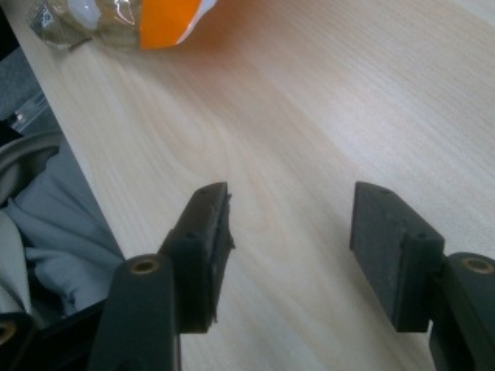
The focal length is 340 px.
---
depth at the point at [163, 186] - 17 centimetres
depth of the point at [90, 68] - 22 centimetres
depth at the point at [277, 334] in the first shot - 13 centimetres
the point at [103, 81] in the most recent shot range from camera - 21 centimetres
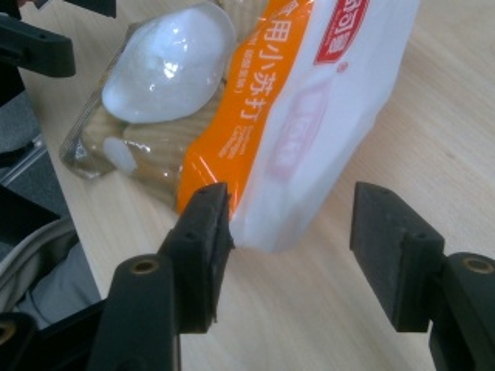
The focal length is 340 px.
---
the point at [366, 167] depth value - 16 centimetres
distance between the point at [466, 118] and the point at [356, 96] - 7 centimetres
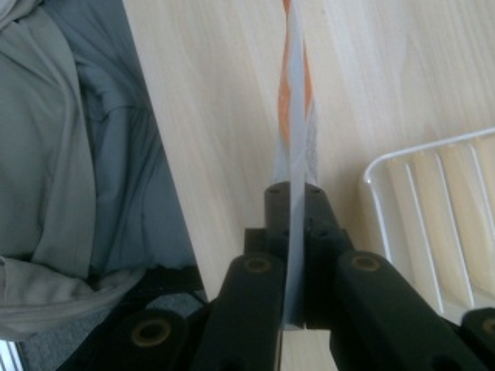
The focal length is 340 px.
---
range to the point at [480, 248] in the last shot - 27 centimetres
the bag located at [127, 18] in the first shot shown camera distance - 18 centimetres
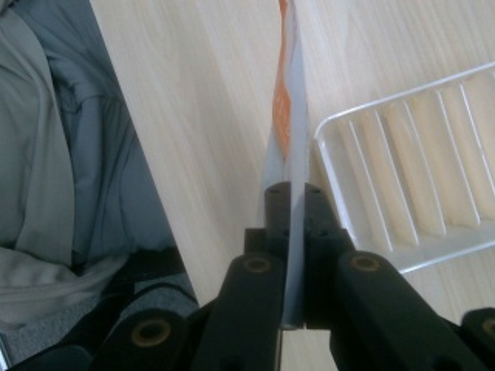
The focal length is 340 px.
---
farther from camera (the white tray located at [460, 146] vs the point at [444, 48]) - the point at [444, 48]
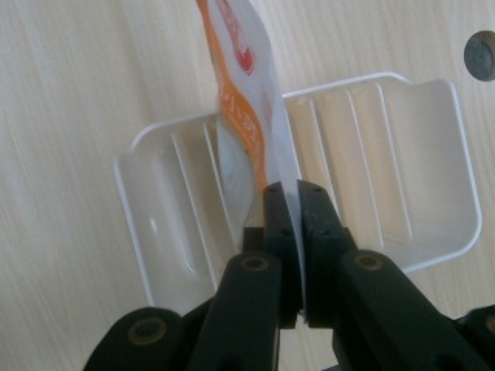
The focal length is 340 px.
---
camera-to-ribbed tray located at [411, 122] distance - 26 centimetres
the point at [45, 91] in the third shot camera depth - 37 centimetres
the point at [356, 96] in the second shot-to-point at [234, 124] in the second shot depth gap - 3 centimetres
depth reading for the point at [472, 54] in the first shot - 13 centimetres
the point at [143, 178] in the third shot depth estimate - 42 centimetres
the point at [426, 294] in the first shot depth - 7 centimetres
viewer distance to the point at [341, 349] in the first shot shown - 12 centimetres
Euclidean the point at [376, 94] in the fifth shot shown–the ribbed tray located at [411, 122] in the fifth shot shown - 4 centimetres
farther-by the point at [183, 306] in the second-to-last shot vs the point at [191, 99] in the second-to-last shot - 62 centimetres
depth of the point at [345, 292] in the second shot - 15 centimetres
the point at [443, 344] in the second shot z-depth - 7 centimetres
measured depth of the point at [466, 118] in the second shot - 15 centimetres
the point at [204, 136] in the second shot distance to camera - 17 centimetres
